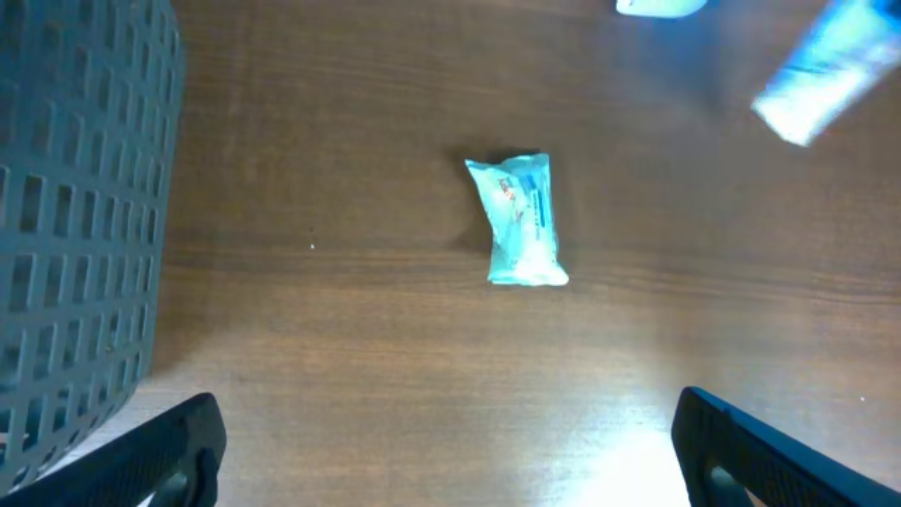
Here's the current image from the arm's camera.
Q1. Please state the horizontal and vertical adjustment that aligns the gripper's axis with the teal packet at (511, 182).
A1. Right 5.1 centimeters, down 4.7 centimeters.

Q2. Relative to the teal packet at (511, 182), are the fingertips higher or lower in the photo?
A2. Lower.

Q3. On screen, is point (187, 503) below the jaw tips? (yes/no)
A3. Yes.

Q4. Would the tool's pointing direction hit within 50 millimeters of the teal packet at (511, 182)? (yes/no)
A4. no

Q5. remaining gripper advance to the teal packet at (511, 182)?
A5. About 31.6 centimeters.

